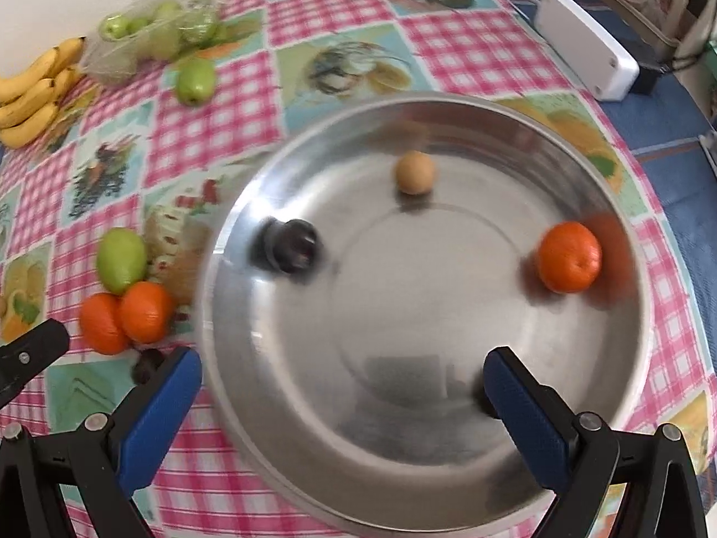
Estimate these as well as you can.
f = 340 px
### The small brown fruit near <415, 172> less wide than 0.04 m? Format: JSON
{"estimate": true}

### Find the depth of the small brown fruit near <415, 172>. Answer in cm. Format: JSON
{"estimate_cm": 17.9}

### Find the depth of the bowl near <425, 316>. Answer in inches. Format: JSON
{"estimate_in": 6.7}

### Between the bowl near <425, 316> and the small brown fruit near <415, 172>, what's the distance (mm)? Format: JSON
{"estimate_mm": 77}

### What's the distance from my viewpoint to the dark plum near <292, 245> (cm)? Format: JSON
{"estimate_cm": 17.4}

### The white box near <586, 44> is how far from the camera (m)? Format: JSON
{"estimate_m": 0.187}

